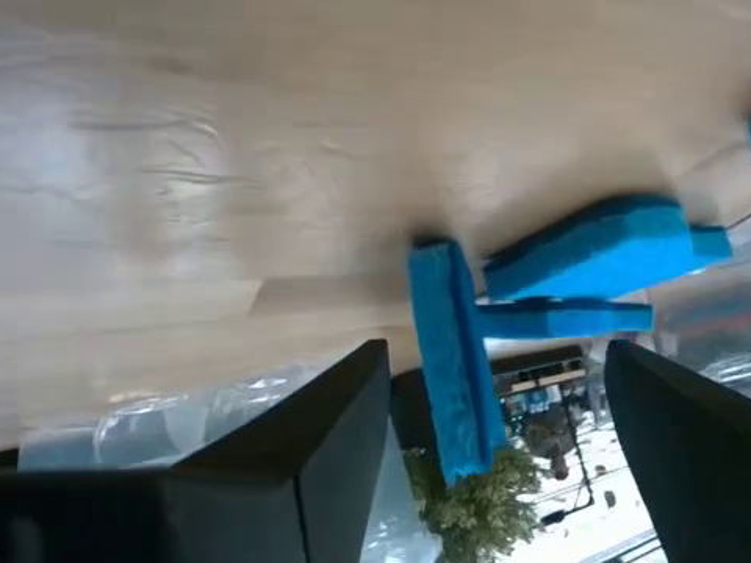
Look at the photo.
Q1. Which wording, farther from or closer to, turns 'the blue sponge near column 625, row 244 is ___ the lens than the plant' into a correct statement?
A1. closer to

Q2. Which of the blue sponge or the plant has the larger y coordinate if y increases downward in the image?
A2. the plant

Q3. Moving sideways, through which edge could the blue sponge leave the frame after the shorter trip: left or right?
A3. right

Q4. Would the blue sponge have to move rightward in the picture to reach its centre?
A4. no

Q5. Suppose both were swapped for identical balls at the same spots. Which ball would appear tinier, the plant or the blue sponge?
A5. the plant

